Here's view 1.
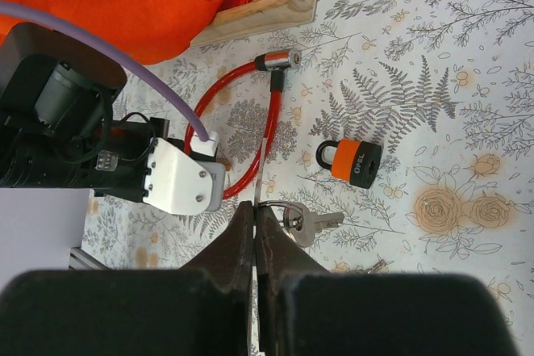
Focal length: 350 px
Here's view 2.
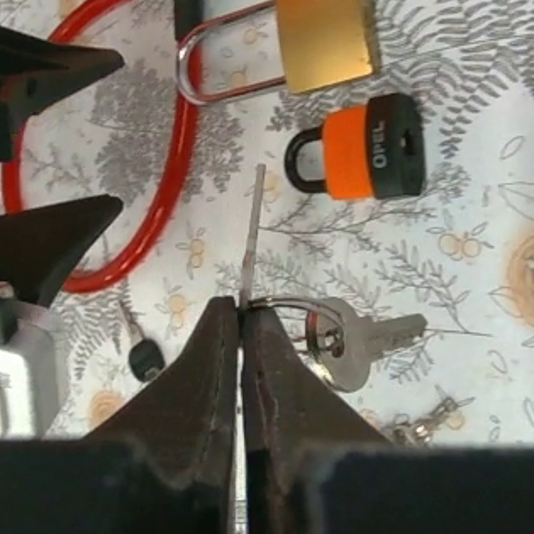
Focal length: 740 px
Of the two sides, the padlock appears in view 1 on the right.
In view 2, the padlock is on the right.
